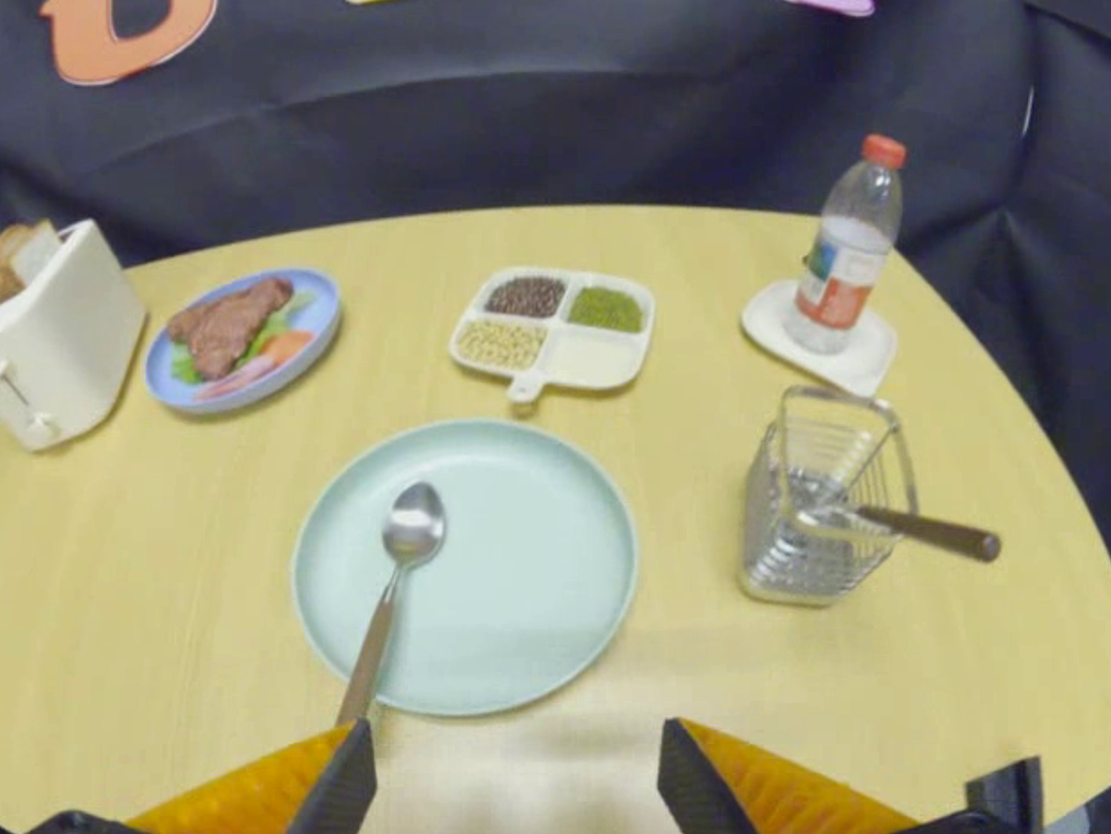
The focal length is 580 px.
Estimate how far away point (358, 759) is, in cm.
12.5
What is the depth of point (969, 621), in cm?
28.7
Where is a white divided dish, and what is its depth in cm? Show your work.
Position in the image: (556, 331)
Edges: (456, 328), (647, 348)
Apparent size = sqrt((647 - 456)^2 + (348 - 328)^2) = 192 px
True size ≈ 16.4 cm
Depth = focal length * true size / apparent size = 580 * 16.4 / 192 = 49.5 cm
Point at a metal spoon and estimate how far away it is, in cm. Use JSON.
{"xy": [416, 520], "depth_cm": 35.4}
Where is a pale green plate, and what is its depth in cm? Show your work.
Position in the image: (520, 579)
Edges: (292, 567), (637, 567)
Apparent size = 637 - 292 = 345 px
True size ≈ 20.6 cm
Depth = focal length * true size / apparent size = 580 * 20.6 / 345 = 34.6 cm
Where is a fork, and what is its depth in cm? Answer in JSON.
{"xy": [915, 529], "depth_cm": 21.3}
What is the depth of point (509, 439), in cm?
38.9
